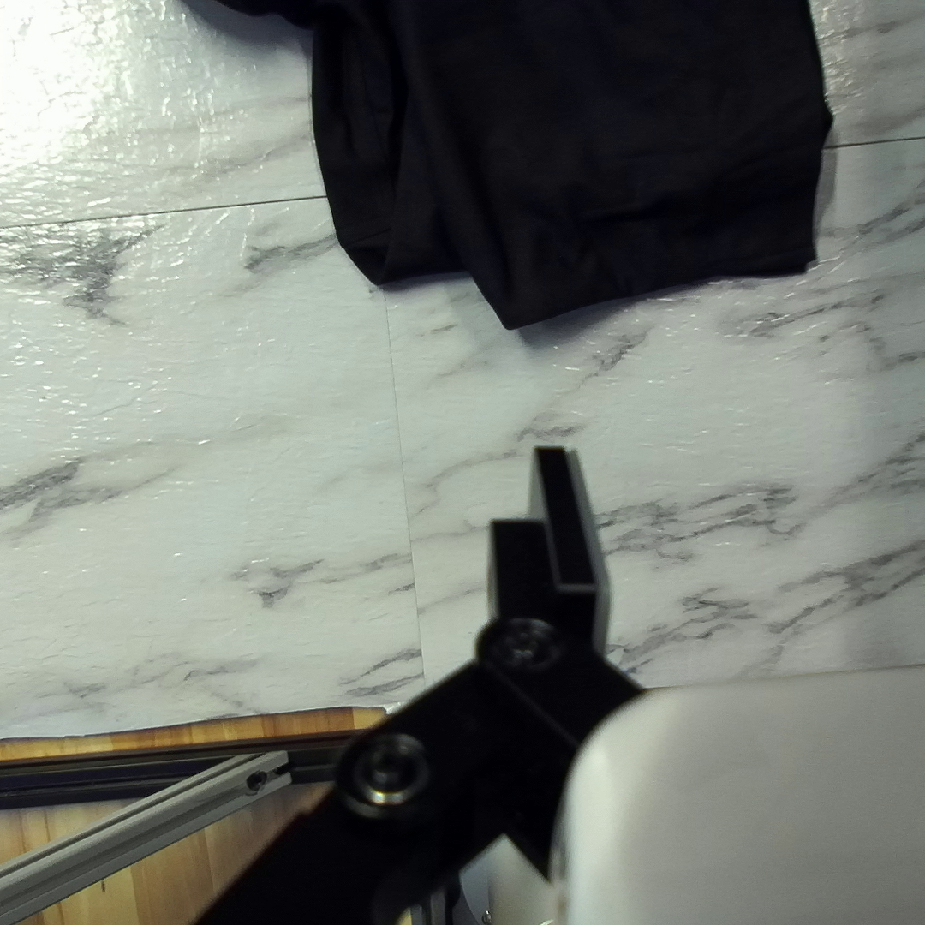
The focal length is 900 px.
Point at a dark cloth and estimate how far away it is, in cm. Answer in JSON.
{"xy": [567, 140], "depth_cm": 44.8}
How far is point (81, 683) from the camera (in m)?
0.493
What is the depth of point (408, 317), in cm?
46.4
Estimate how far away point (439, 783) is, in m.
0.095
